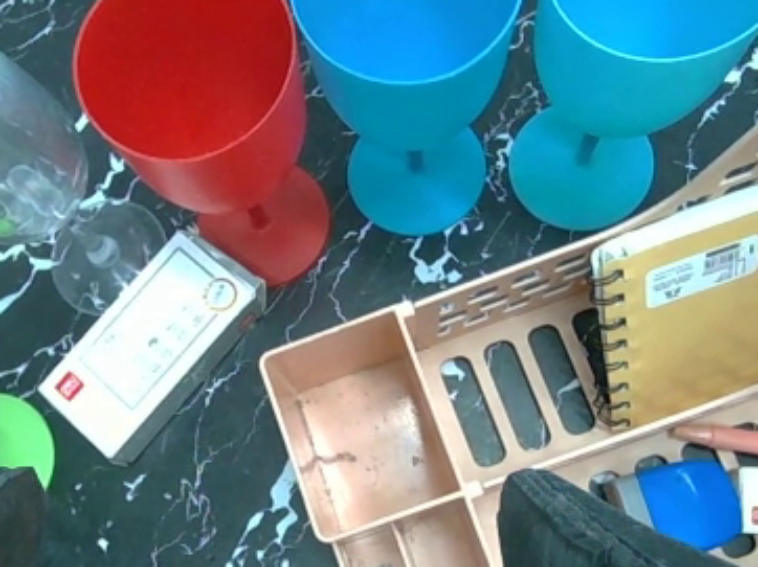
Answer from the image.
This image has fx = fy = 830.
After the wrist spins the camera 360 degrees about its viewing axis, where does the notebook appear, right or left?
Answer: right
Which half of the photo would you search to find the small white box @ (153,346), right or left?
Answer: left
